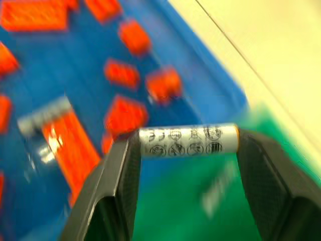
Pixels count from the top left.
distance camera the long orange brick at (67, 146)
(in centimeters) Digits only. 18.5
The surface at (113, 123) or the battery at (188, 141), which one's closer? battery at (188, 141)
Give the 3D distance separating the surface at (84, 154) and the surface at (255, 145). (in centimeters) Digits only. 15.2
How far away from the viewer does the surface at (255, 145) sit in centimeters? Digits only. 7.5
